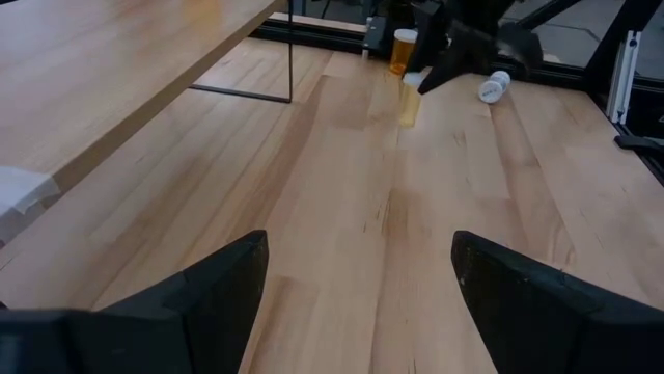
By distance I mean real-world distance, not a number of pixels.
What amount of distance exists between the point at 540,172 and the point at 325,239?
298 millimetres

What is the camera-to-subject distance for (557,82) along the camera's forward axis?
2.060 feet

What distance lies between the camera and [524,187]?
1.304 ft

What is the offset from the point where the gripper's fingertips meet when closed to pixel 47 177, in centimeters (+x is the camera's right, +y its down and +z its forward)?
(-12.8, -2.5, 2.7)

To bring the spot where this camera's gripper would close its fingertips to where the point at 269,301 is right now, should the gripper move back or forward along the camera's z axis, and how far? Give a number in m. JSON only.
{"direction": "forward", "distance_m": 0.153}

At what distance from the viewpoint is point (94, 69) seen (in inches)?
8.20

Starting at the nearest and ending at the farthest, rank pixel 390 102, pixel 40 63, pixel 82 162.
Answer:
pixel 82 162 → pixel 40 63 → pixel 390 102

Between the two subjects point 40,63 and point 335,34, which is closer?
point 40,63

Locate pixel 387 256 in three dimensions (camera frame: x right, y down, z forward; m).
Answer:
(0.049, 0.059, 0.306)

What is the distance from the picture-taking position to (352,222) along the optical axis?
33.2cm

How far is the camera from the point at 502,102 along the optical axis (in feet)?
1.843

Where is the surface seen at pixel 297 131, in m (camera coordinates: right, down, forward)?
(-0.048, -0.078, 0.442)

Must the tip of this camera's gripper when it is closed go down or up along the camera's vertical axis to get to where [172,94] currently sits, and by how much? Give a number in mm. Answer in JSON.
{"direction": "up", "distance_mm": 79}

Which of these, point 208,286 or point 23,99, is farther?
point 23,99

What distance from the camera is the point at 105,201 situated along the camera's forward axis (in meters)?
0.324

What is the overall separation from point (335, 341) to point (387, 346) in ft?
0.126

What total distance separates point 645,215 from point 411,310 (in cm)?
32.3

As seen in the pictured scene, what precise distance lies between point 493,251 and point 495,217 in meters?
0.298

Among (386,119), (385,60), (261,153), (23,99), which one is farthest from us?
(385,60)

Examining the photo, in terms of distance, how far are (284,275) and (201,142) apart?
0.703 feet

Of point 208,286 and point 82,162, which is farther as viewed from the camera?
point 82,162

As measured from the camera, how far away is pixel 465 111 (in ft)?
1.720

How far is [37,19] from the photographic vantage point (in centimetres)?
26.1

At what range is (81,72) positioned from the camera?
205 millimetres

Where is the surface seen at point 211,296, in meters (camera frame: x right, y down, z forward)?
(-0.025, 0.021, 0.067)

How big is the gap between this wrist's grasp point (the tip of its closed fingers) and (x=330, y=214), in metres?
0.229

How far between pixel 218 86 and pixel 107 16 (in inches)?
9.27
